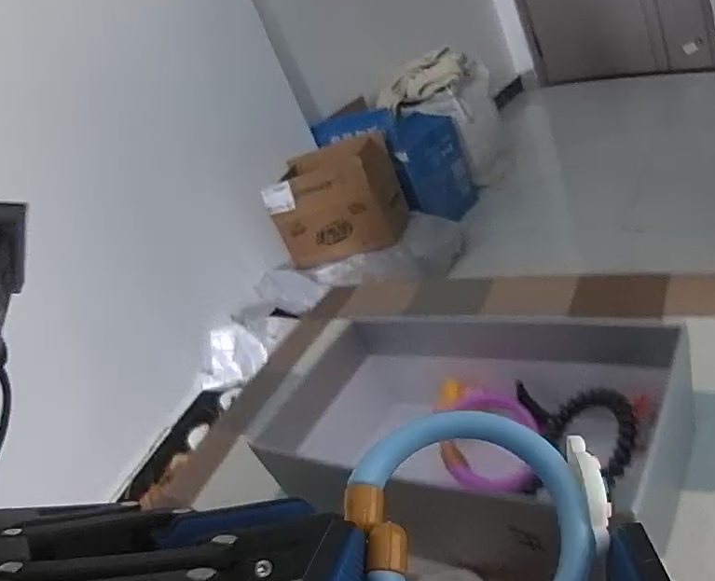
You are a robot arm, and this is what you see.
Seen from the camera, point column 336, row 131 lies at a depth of 1464 mm.
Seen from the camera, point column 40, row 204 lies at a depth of 976 mm.
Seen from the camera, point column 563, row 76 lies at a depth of 2427 mm.
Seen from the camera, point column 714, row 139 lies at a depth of 1426 mm.
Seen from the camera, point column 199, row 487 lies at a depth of 356 mm.
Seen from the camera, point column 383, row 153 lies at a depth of 1315 mm.
